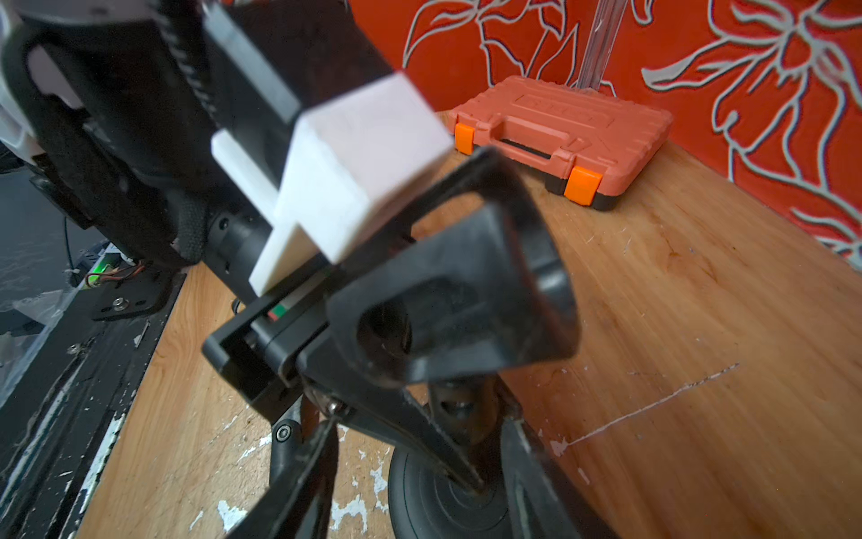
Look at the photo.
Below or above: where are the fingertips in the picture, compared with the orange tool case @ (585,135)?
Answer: Below.
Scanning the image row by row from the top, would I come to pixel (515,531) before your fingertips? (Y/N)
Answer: N.
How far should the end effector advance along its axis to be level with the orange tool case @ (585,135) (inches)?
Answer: 14.4 inches.
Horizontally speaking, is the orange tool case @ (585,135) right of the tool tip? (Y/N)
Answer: Y.
